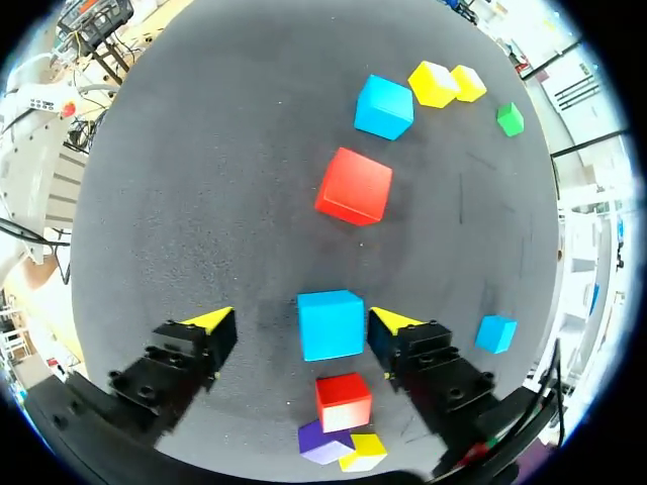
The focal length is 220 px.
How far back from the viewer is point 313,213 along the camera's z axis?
0.123 m

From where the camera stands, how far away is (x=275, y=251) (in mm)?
120

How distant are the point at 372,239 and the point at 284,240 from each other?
2.07 inches

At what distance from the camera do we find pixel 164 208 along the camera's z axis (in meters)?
0.114

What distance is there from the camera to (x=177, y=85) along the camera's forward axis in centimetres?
11.6

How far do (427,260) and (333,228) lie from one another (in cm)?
7.0

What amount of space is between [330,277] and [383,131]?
101 mm

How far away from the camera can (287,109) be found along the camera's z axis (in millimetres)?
124

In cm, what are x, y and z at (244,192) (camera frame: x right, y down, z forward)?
(-3.9, -2.5, 12.0)

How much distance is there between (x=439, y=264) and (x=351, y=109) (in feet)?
0.411

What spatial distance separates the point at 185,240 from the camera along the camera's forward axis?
0.115m

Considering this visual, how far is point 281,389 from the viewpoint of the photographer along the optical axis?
0.117 metres

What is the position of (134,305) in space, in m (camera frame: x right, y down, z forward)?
(-0.125, 0.050, 0.109)

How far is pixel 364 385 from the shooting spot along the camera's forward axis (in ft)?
0.351

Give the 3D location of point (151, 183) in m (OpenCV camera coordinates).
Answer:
(-0.108, -0.036, 0.113)

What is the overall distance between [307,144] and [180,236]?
9.7 cm

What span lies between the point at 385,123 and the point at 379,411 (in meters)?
0.216

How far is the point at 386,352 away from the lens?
7.8 cm

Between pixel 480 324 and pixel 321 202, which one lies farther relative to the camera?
pixel 480 324

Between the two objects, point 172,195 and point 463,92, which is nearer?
point 172,195
